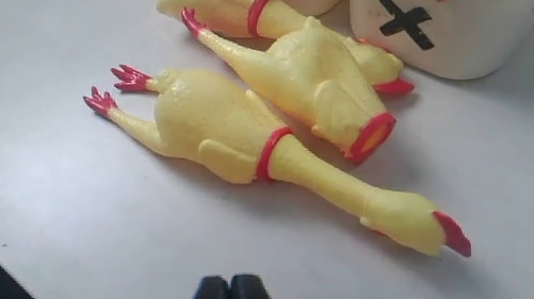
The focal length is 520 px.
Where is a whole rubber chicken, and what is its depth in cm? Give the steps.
Pixel: (308, 73)
Edge pixels: (264, 97), (326, 28)
Span in pixels = √((326 − 264)² + (97 − 28)²) = 93 px
Actual span ≈ 7.9 cm
Depth = focal length × actual span ÷ span in pixels = 520 × 7.9 ÷ 93 = 44.2 cm
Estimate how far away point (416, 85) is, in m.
0.495
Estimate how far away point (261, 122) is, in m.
0.424
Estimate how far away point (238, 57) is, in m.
0.451
